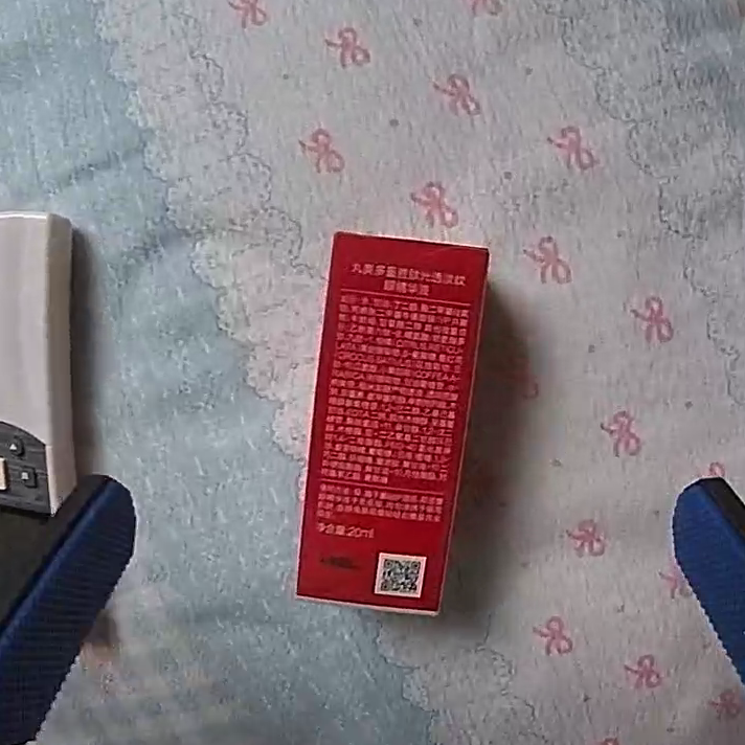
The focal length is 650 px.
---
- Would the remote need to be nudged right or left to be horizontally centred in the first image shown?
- right
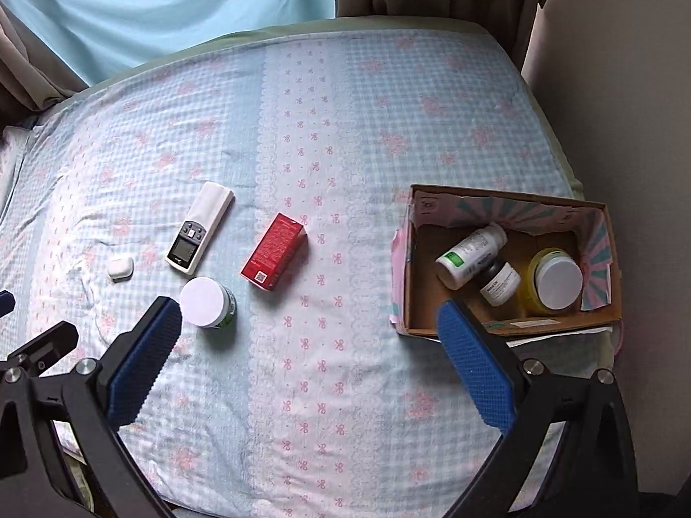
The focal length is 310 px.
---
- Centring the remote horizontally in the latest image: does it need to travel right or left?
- right
